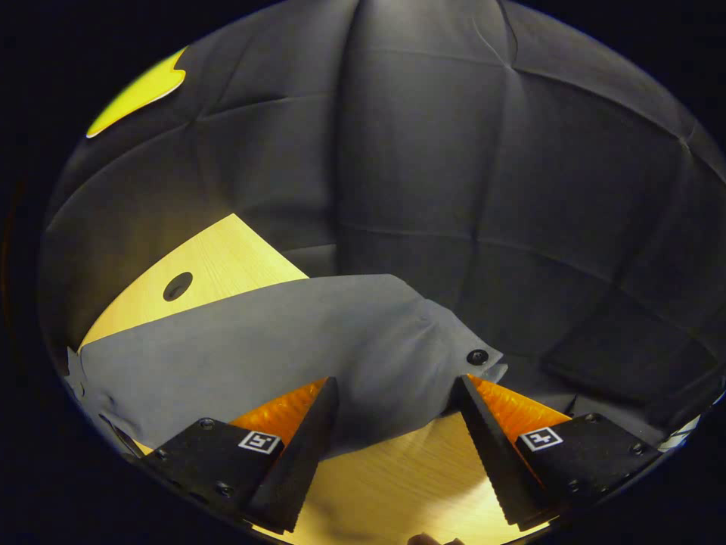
The z-distance from the camera to the spot at (313,181) is 57.0 centimeters.
Seen from the camera, the spot at (308,228) lies at a depth of 66.0 centimeters.
The actual distance between the spot at (308,228) and the spot at (293,211) is close to 8.1 centimeters.
